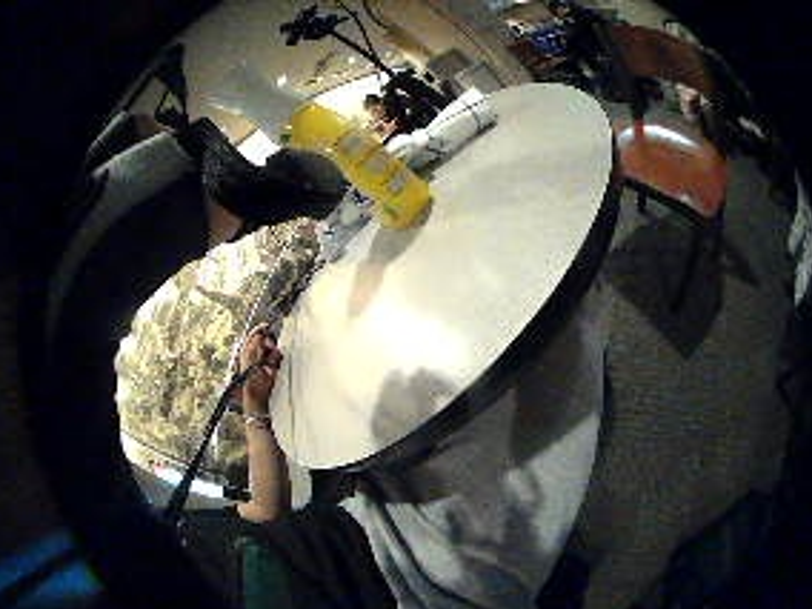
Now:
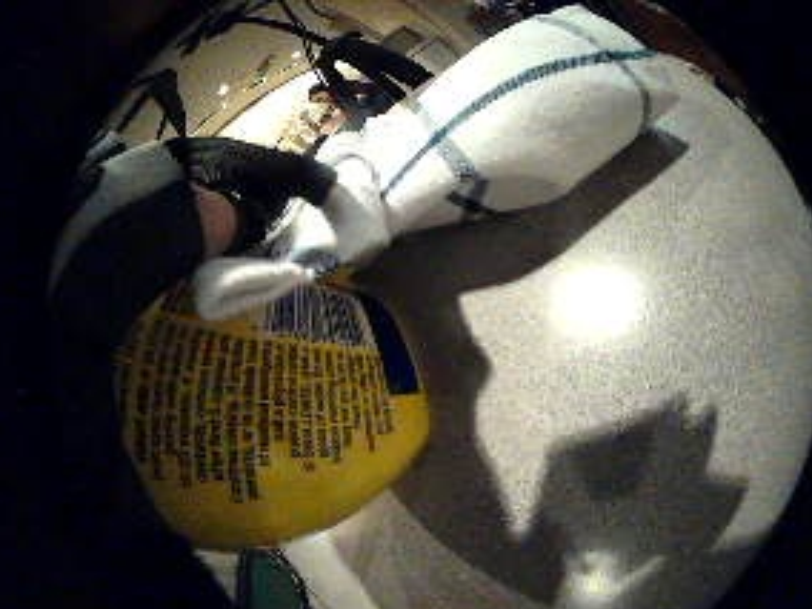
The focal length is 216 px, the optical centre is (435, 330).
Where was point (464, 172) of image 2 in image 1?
[429, 137]
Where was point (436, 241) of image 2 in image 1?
[428, 164]
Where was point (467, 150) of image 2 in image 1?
[430, 133]
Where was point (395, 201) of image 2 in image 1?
[416, 143]
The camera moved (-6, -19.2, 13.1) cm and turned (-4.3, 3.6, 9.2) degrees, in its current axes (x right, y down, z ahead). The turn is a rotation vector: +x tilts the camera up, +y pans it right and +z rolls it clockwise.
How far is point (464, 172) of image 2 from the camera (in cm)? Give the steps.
In image 1: (429, 137)
Lens distortion: too large to triangulate
Estimated depth ≈ 3.9 cm
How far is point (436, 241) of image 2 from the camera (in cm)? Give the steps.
In image 1: (428, 164)
Lens distortion: too large to triangulate
Estimated depth ≈ 8.9 cm
